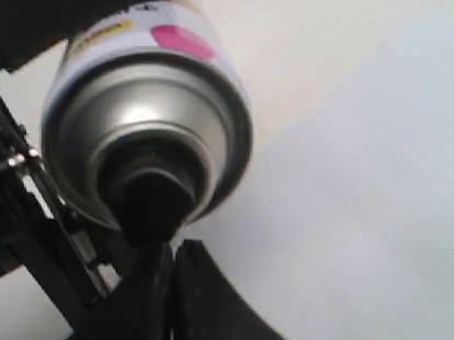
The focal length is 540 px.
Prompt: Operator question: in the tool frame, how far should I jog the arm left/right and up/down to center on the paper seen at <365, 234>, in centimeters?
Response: right: 9.3, down: 4.9

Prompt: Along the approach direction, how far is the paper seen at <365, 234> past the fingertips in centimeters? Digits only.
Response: 12.3

